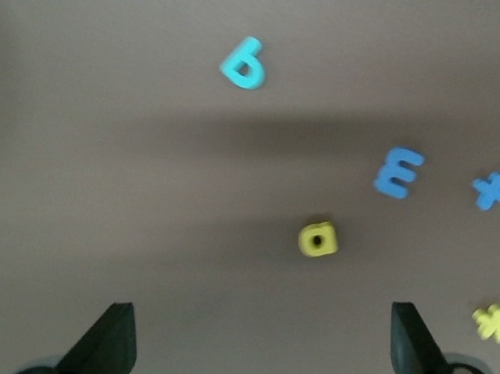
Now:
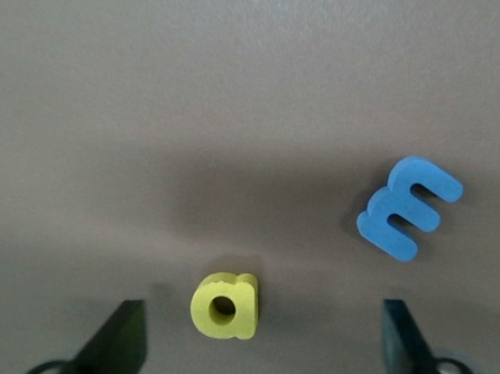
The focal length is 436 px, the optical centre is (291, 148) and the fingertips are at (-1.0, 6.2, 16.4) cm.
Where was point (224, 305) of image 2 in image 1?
[318, 238]
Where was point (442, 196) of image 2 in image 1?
[414, 163]
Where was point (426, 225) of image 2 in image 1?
[409, 179]
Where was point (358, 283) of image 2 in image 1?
[381, 214]
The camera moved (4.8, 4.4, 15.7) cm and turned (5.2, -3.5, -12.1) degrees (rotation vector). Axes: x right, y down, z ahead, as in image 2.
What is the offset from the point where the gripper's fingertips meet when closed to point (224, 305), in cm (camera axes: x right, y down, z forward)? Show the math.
In image 1: (318, 238)
Lens distortion: small
Without the rotation = (318, 238) rotated by (-5.2, 3.5, 12.1) degrees = (321, 287)
Disparity in x = 321 - 224 = 97 px
Pixels from centre = 321 - 291 = 30 px
Depth = (focal length · move right - pixels from centre · move ahead) / disparity = (436 · 4.8 - 30 · 15.7) / 97 = (2092.8 - 471) / 97 = 1621.8 / 97 = 16.7 cm
Right of the camera = (x - centre x) · depth / focal length = (224 - 291) · 16.7 / 436 = -2.6 cm
Down from the camera = (y - centre y) · depth / focal length = (305 - 148) · 16.7 / 436 = 6.0 cm
Offset = (right, down, depth) - fingertips = (-2.6, 6.0, 16.7) - (-1.0, 6.2, 16.4) = (-1.6, -0.2, 0.3) cm
Would closing now pinch that exact spot? yes
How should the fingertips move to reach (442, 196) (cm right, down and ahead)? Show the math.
In image 1: (414, 163)
Lens distortion: small
Without the rotation = (414, 163) rotated by (-5.2, 3.5, 12.1) degrees = (434, 232)
Disparity in y = 232 - 196 = 36 px
Pixels from centre = 232 - 148 = 84 px
Depth = (focal length · move down - pixels from centre · move ahead) / disparity = (436 · 4.4 - 84 · 15.7) / 36 = (1918.4 - 1318.8) / 36 = 599.6 / 36 = 16.7 cm
Right of the camera = (x - centre x) · depth / focal length = (442 - 291) · 16.7 / 436 = 5.8 cm
Down from the camera = (y - centre y) · depth / focal length = (196 - 148) · 16.7 / 436 = 1.8 cm
Offset = (right, down, depth) - fingertips = (5.8, 1.8, 16.7) - (-1.0, 6.2, 16.4) = (6.8, -4.4, 0.3) cm
Would closing now pinch that exact spot? no
